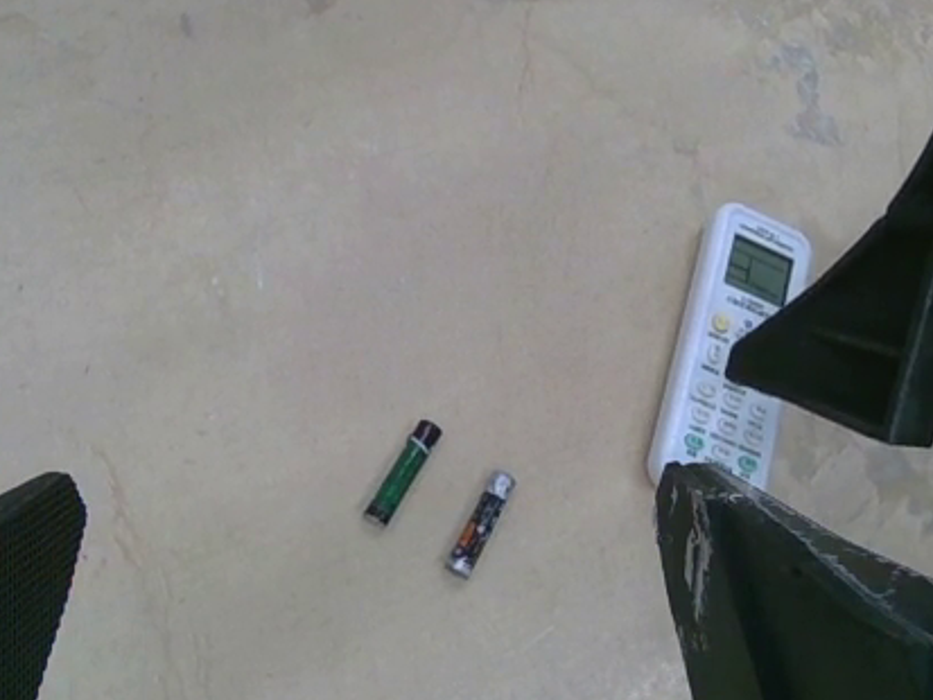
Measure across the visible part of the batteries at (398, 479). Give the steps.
Actual span ≈ 4.2 cm
Endpoints: (375, 520), (432, 423)
Span in the image = √((432 − 375)² + (520 − 423)²) = 113 px
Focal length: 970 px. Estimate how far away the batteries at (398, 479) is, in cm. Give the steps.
Depth = focal length × actual span ÷ span in the image = 970 × 4.2 ÷ 113 = 36.1 cm
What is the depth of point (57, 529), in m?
0.134
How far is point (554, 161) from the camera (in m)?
0.429
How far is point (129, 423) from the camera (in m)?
0.348
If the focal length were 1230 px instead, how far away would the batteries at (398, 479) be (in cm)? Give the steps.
Depth = focal length × actual span ÷ span in the image = 1230 × 4.2 ÷ 113 = 45.7 cm
